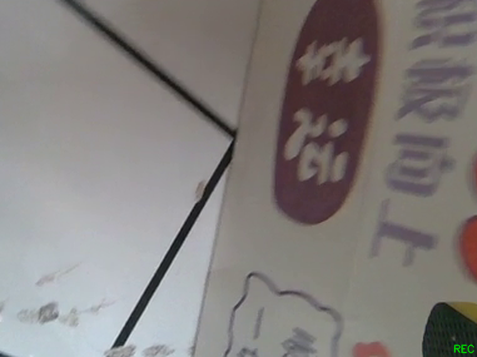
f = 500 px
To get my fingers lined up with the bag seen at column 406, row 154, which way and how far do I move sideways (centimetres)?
Right: 5.6cm
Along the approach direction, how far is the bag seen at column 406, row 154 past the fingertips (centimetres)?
Roughly 4.2cm
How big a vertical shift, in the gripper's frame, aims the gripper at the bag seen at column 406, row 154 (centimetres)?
Up: 1.5cm
